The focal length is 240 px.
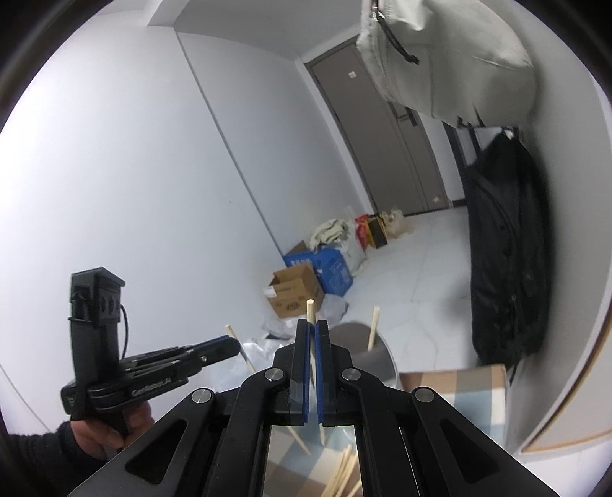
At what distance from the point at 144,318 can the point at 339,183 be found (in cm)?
205.5

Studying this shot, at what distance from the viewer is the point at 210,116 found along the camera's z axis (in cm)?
117.5

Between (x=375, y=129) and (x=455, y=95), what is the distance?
2283mm

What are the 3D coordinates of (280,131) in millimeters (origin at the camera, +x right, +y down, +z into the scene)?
(-260, -1086, 1670)

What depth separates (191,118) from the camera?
106.7cm

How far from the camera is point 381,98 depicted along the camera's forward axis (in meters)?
1.842

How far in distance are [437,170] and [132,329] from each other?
266.4cm

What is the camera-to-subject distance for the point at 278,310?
4.427 feet

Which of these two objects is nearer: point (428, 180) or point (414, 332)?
point (414, 332)

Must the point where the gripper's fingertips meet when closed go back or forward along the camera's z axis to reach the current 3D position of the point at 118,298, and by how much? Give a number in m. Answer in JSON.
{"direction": "forward", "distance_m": 0.043}

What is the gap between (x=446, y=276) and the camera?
4.043 ft

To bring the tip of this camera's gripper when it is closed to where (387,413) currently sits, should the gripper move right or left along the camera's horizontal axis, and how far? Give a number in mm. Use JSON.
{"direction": "right", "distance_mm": 22}

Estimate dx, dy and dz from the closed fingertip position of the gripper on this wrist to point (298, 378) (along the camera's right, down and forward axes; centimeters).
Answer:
(-0.6, 0.5, -4.8)

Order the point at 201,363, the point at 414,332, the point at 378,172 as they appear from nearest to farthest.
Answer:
the point at 201,363 → the point at 414,332 → the point at 378,172

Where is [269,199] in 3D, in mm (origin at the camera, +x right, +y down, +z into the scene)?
(-287, -444, 1517)

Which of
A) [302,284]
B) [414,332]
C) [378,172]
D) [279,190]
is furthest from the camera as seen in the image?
[378,172]

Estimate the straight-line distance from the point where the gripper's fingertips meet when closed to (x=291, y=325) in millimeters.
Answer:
1186

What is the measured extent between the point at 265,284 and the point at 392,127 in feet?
6.356

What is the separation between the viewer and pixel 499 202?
0.248 m

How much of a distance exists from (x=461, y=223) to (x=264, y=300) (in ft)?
5.583

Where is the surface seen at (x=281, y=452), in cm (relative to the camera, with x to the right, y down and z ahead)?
(-5.6, 33.4, 32.2)

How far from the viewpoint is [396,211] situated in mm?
2022

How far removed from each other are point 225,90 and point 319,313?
5.479 feet

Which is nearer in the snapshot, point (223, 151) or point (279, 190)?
point (223, 151)

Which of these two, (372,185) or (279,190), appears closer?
(279,190)

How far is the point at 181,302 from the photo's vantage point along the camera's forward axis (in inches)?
39.12

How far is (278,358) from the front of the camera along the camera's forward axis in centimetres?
9.5
